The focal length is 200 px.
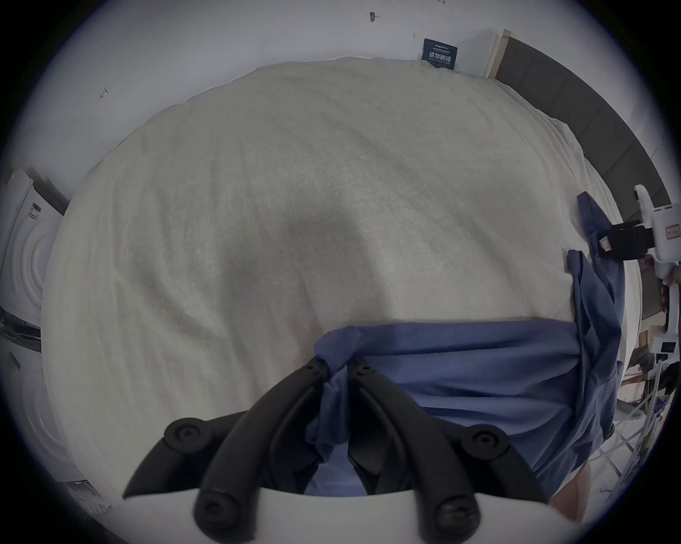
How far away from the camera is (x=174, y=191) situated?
0.17m

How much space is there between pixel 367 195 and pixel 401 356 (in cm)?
12.4

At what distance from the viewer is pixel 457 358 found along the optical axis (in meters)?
0.11

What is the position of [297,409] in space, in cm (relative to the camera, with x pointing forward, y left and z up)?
(6.2, 1.6, -5.1)

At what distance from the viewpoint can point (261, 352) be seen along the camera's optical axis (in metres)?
0.12

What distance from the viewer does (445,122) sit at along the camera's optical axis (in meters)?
0.21

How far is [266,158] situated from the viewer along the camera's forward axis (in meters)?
0.18

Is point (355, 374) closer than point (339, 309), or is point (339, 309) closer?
point (355, 374)

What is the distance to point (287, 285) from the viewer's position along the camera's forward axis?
0.13 m

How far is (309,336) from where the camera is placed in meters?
0.12

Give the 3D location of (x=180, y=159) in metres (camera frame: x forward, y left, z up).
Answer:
(0.192, 0.227, 0.161)

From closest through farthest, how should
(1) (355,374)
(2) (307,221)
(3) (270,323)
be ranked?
(1) (355,374) < (3) (270,323) < (2) (307,221)

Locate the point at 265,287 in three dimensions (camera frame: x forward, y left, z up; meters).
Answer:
(0.131, 0.052, -0.010)

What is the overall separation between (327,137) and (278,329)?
0.641ft

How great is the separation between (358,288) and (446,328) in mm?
65

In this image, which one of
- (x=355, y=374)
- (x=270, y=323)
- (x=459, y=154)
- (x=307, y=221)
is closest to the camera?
(x=355, y=374)

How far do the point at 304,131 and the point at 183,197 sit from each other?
0.15m

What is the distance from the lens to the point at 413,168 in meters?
0.17

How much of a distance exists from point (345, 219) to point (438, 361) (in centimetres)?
11.9

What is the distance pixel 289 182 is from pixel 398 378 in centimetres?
17.3

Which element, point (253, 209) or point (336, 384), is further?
point (253, 209)

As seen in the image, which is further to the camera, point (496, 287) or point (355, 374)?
point (496, 287)

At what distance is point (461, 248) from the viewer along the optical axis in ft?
0.47
